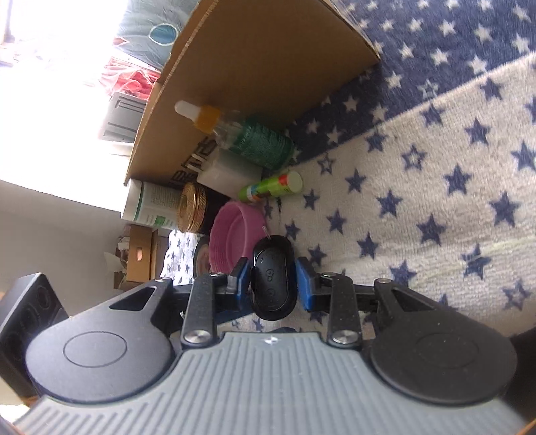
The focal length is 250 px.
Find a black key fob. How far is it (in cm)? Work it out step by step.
Location: (273, 278)
Edge pixels: (271, 235), (275, 320)
Apparent span = sqrt((275 - 271)**2 + (320 - 235)**2) = 85 px
Real span ~ 5.1 cm
Distance = focal length * real span / apparent span = 250 * 5.1 / 85 = 15.0 cm
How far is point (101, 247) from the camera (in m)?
1.324
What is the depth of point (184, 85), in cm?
16.7
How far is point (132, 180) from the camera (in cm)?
28.4
